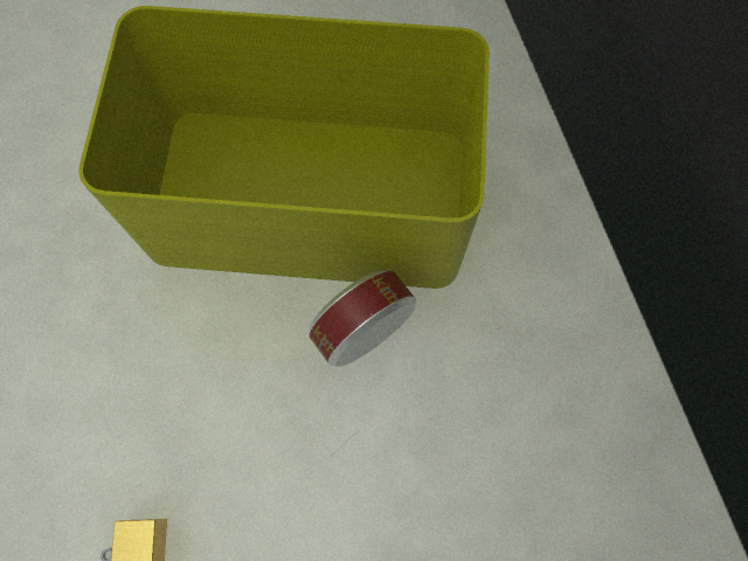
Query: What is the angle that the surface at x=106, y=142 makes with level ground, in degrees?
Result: 90
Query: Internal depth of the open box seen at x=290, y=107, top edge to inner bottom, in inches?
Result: 6
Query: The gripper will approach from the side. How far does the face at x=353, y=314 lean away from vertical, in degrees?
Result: 76
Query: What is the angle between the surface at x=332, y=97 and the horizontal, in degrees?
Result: 90
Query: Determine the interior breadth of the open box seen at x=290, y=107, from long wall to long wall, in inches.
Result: 6
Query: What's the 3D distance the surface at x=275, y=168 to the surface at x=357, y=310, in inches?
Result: 8
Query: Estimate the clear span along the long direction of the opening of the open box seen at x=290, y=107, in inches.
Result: 11
